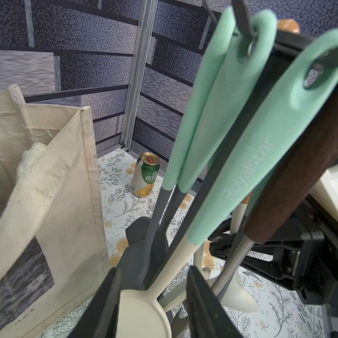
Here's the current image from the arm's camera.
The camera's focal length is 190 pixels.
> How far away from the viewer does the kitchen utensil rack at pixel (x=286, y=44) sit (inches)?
From the lens, the kitchen utensil rack at pixel (x=286, y=44) is about 3.3 inches away.
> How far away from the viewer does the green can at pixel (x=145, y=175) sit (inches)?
From the lens, the green can at pixel (x=145, y=175) is about 20.1 inches away.
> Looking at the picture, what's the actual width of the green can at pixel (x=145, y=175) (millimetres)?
The breadth of the green can at pixel (x=145, y=175) is about 64 millimetres.
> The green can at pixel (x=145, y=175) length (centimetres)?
The length of the green can at pixel (x=145, y=175) is about 12.4 centimetres.
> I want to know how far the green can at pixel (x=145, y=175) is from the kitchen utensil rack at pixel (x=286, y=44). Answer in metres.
The distance separating the green can at pixel (x=145, y=175) and the kitchen utensil rack at pixel (x=286, y=44) is roughly 0.439 metres.
